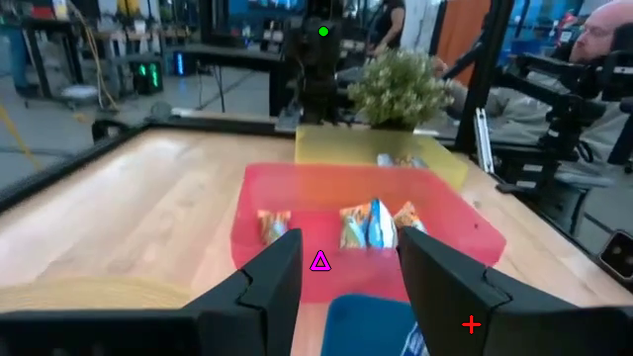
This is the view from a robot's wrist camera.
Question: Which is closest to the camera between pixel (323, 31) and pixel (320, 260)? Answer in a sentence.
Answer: The closer one is pixel (320, 260).

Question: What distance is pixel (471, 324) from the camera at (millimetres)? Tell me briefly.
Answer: Maybe 65 mm.

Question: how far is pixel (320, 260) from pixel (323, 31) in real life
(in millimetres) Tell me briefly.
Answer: approx 369 mm

